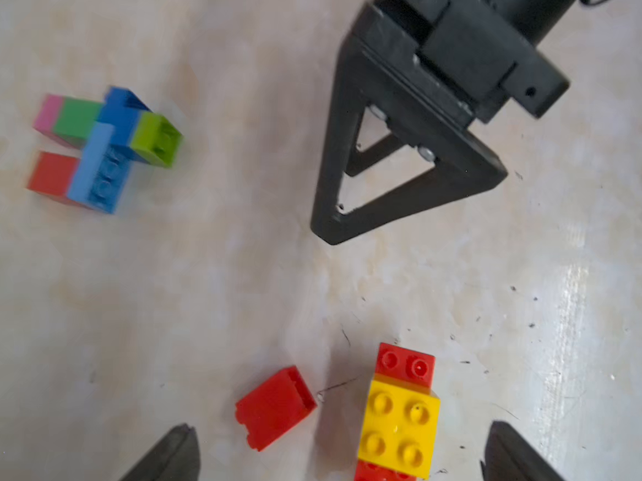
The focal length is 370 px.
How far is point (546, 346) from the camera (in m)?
0.253
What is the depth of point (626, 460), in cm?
23.1
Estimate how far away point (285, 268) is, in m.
0.289
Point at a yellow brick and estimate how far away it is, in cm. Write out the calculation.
Pixel: (398, 431)
Opposite edges: (363, 419), (435, 434)
Size in the image = sqrt((435 - 363)**2 + (434 - 419)**2) = 74 px
Physical size ~ 3.2 cm
Depth = focal length * physical size / size in the image = 370 * 3.2 / 74 = 16.0 cm
